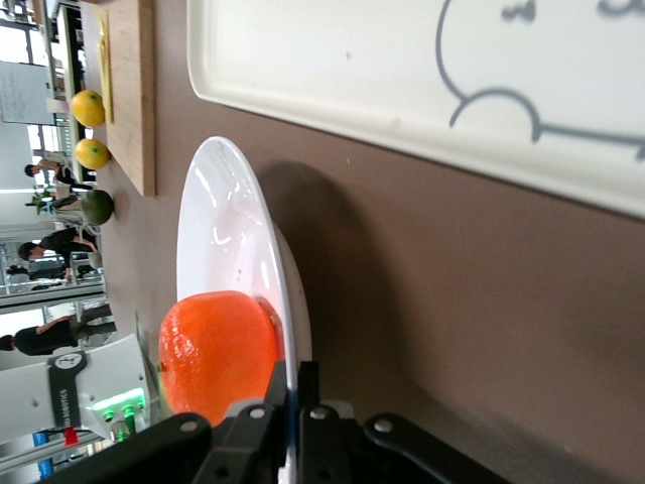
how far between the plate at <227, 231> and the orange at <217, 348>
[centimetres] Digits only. 9.5
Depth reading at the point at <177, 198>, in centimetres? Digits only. 42.8
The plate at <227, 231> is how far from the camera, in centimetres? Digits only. 26.1
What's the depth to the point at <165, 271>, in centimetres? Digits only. 50.8
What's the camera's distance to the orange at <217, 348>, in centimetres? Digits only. 18.7
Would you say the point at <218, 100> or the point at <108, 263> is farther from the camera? point at <108, 263>
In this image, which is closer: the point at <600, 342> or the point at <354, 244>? point at <600, 342>
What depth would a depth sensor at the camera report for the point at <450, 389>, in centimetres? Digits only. 14.4
